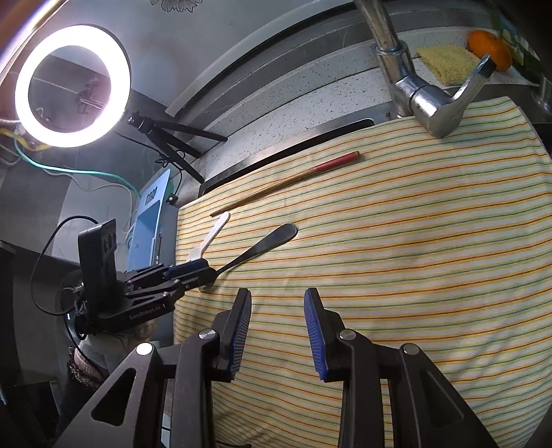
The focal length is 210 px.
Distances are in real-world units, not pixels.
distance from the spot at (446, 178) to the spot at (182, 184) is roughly 21.0 in
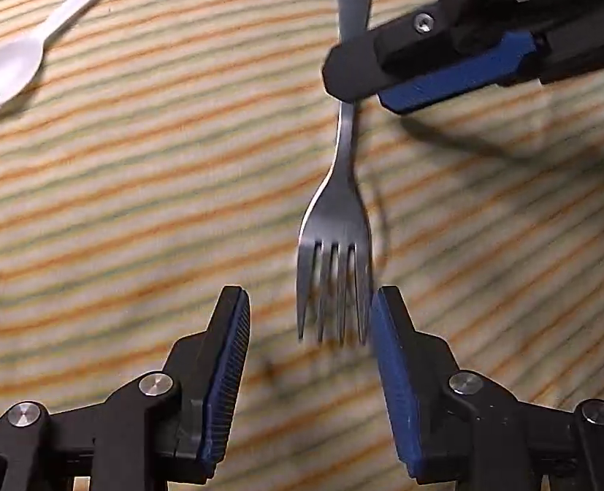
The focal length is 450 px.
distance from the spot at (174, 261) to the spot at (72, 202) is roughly 1.7 in
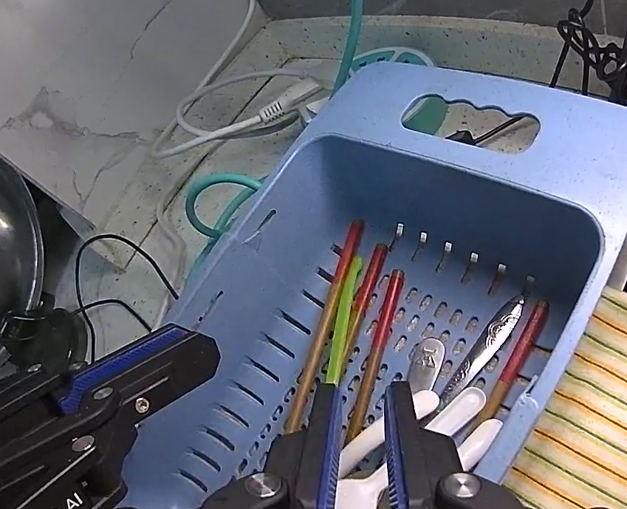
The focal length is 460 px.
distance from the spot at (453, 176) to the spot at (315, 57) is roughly 12.7 in
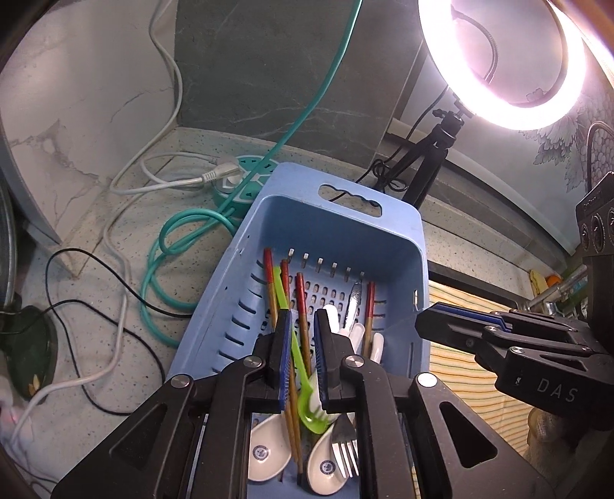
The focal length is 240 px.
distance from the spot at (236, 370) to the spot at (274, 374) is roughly 0.5 in
